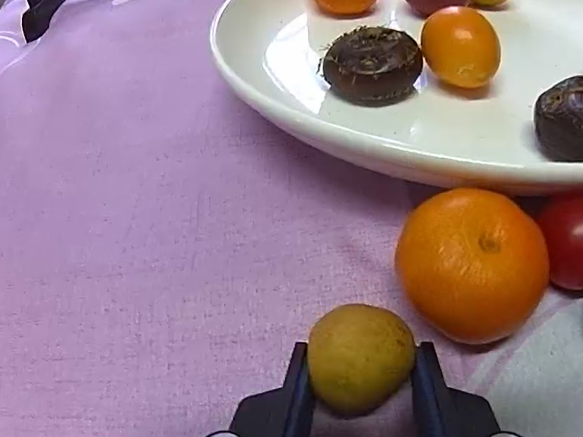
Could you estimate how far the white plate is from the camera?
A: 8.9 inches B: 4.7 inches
A

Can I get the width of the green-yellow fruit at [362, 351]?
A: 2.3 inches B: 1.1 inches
B

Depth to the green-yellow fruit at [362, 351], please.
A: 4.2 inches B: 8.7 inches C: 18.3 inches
A

